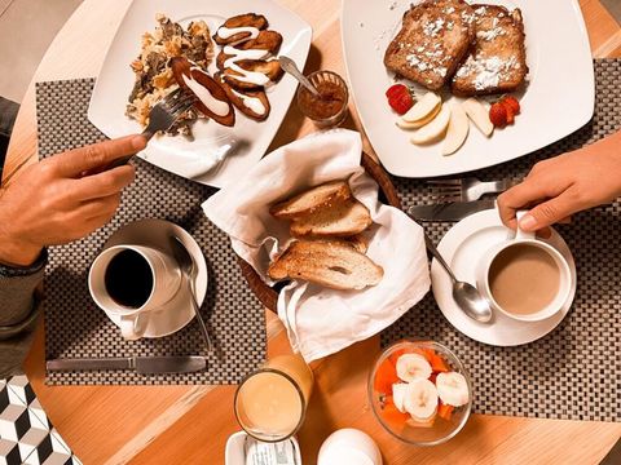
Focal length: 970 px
<question>please estimate depth for the white saucer @ (465, 269)
Answer in a sentence.</question>
<answer>It's 41.1 inches away.</answer>
<question>Determine the distance from the spoon on saucer @ (189, 279) to the knife @ (132, 364). Answer in a sentence.</question>
<answer>I'd say 4.8 inches.</answer>
<question>Report the depth value at the white cloth napkin. Tell me briefly.</question>
<answer>Around 41.1 inches.</answer>
<question>Is the spoon on saucer @ (189, 279) nearer than 30 inches to the camera or not?</question>
<answer>no</answer>
